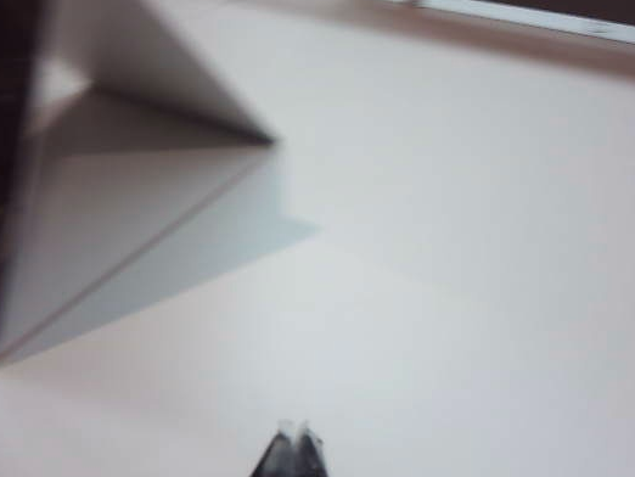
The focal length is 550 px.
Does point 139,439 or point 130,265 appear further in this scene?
point 130,265

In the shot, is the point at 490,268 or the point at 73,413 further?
the point at 490,268

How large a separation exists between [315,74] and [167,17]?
9.31 inches

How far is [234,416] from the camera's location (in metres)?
0.241

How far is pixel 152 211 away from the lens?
36.3 cm

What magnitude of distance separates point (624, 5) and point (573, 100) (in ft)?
0.606

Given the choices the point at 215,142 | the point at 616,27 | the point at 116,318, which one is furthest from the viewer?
the point at 616,27

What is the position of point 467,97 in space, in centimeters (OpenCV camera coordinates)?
(13.4, -12.5, 48.7)

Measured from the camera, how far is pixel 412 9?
0.672m

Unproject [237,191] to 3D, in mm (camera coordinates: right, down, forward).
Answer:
(-54, -32, 376)

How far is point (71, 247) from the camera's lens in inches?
13.28

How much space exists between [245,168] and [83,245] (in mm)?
119

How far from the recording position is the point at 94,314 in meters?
0.293

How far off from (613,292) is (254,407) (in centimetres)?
20.1

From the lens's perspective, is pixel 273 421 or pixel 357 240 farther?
pixel 357 240

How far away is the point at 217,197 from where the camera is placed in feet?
1.222

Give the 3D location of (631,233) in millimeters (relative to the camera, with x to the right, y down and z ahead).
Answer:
(195, -3, 336)

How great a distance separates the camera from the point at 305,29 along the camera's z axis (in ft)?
2.027

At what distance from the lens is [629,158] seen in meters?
0.403

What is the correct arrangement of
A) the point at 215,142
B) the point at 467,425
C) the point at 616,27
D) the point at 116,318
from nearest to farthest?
the point at 467,425 < the point at 116,318 < the point at 215,142 < the point at 616,27

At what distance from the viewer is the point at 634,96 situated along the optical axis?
48.3cm

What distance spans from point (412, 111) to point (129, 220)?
0.249m

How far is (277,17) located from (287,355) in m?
0.499
